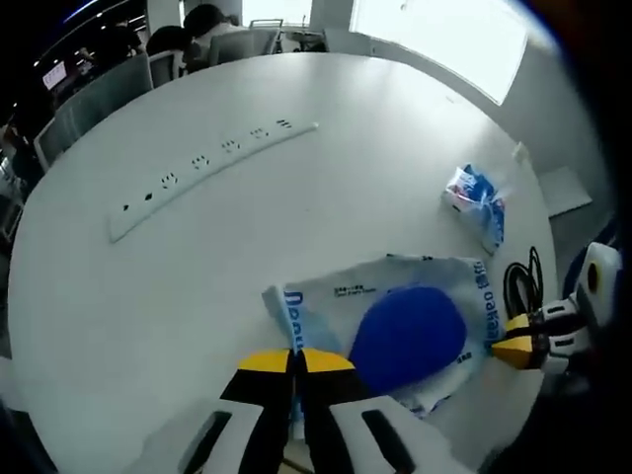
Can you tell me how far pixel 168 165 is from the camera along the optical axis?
0.21 meters

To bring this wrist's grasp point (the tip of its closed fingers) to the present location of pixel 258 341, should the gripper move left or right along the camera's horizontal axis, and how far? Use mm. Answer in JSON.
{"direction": "left", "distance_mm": 34}

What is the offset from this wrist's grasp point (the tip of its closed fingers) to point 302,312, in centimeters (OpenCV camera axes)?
(-0.2, -1.2, 0.1)

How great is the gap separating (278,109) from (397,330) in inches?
12.40

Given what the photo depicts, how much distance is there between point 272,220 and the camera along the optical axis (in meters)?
0.18

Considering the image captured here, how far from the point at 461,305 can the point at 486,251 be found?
9.9cm

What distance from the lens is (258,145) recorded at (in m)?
0.22

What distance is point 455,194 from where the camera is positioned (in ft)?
0.65

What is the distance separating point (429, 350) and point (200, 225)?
0.21 metres

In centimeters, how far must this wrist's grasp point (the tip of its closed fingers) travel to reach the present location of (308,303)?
1.7

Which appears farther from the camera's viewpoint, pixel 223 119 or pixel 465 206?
pixel 223 119

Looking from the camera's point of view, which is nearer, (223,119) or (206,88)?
(223,119)

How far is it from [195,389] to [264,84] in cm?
47.7

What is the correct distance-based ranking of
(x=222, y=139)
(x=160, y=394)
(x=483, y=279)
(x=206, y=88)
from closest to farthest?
(x=160, y=394)
(x=483, y=279)
(x=222, y=139)
(x=206, y=88)

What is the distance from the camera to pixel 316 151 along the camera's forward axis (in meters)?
0.22

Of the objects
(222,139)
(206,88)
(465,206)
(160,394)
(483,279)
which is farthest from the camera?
(206,88)

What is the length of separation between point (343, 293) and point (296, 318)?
0.03 metres

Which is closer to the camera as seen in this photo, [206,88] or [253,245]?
[253,245]

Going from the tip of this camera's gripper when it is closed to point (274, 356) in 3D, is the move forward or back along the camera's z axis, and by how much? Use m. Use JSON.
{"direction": "back", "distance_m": 0.029}

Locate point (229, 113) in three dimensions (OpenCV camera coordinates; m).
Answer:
(-0.124, -0.213, 0.261)

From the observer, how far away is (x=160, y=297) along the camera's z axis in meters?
0.14

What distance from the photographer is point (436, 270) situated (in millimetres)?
139

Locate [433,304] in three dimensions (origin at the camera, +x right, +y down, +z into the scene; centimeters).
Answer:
(8.4, 3.7, 12.1)

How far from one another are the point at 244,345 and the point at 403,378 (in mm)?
111

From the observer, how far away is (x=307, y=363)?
89 millimetres

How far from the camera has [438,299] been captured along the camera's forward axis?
123 millimetres

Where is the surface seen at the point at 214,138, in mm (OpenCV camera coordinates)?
(-125, -147, 231)
